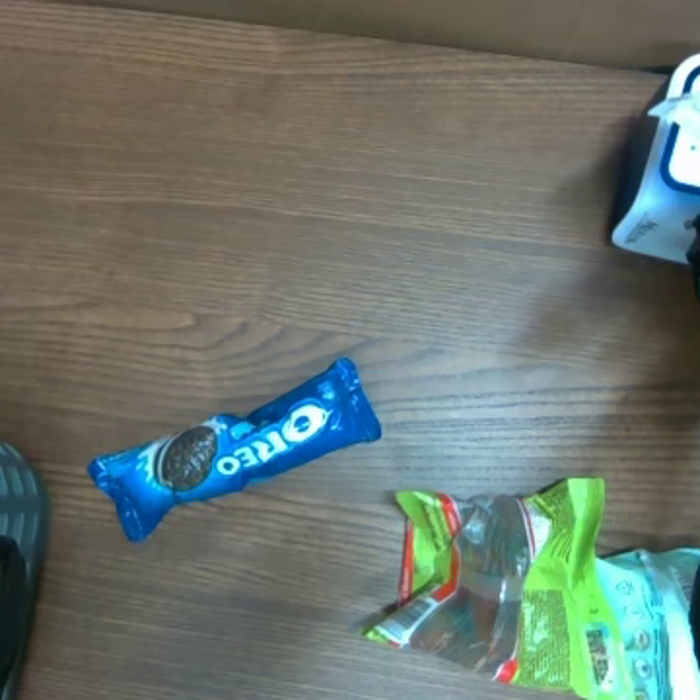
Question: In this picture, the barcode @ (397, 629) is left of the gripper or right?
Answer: Hmm, right.

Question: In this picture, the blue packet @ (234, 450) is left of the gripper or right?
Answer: Hmm, left.

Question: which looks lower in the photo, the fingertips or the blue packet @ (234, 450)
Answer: In the photo, the fingertips appear lower than the blue packet @ (234, 450).

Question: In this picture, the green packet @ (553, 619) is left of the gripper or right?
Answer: Hmm, right.

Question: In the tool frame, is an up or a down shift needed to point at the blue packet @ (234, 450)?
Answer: You'd move down.

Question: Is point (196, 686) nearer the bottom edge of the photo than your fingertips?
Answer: Yes.

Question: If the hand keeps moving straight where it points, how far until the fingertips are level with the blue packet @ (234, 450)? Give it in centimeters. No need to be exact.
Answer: Roughly 28 centimeters ahead of the tips.

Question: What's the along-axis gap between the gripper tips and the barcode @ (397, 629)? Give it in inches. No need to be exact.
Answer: About 8 inches.

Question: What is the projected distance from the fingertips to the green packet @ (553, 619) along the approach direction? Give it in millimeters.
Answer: The green packet @ (553, 619): 217 millimeters.

